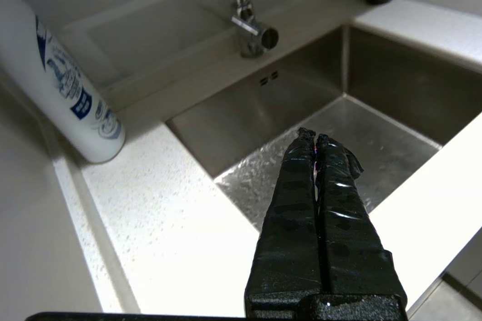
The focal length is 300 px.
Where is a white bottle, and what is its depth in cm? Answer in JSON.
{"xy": [65, 81], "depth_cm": 39.4}
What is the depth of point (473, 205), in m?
0.343
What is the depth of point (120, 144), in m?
0.484
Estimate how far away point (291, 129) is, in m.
0.770
